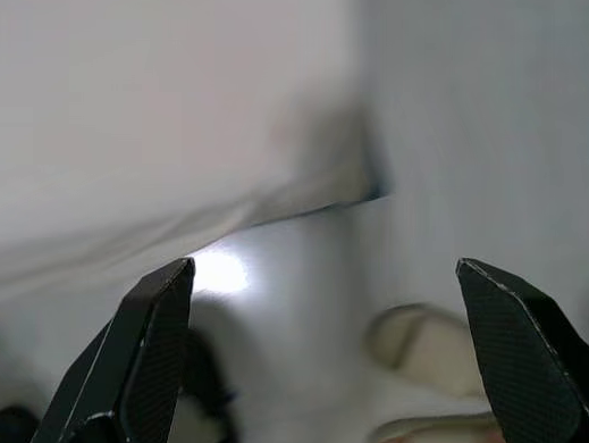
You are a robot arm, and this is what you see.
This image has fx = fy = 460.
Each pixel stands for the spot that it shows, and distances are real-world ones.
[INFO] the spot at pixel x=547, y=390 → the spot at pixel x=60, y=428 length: 76 millimetres
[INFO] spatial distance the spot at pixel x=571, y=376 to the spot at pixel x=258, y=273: 555 millimetres
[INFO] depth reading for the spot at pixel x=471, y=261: 110 millimetres
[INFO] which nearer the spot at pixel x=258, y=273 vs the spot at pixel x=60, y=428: the spot at pixel x=60, y=428
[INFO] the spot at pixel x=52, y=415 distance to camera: 68 millimetres
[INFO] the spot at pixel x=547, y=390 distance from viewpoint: 76 millimetres
